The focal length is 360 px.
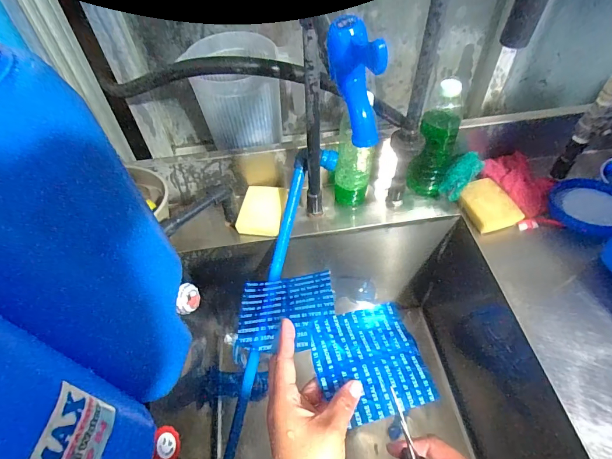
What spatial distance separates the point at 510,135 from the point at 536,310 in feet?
1.095

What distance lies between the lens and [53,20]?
1.816 feet

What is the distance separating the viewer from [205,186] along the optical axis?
679 mm

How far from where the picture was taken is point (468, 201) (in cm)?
63.5

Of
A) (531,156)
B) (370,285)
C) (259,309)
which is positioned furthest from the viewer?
(370,285)

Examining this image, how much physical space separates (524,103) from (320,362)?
697 millimetres

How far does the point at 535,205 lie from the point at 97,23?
782mm

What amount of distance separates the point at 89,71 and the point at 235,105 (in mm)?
289

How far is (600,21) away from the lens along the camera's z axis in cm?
63.4

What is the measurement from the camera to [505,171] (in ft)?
2.160

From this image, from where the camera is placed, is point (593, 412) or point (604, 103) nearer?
point (593, 412)

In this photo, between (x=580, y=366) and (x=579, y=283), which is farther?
(x=579, y=283)

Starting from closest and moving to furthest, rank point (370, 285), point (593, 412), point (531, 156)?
point (593, 412)
point (531, 156)
point (370, 285)

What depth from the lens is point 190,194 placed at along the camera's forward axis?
68.3 cm

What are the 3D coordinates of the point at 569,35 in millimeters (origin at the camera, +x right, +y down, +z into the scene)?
(469, -345, 646)

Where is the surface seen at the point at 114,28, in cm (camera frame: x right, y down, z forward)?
(-30.9, -32.5, 58.6)

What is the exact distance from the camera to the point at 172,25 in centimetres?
59.9

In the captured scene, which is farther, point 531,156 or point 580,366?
point 531,156

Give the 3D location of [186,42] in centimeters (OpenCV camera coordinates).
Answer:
(-20.3, -31.9, 61.9)

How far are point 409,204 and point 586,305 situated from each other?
311 millimetres

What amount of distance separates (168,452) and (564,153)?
76.2 cm

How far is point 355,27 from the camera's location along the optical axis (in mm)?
248

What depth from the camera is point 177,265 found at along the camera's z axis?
1.482 ft
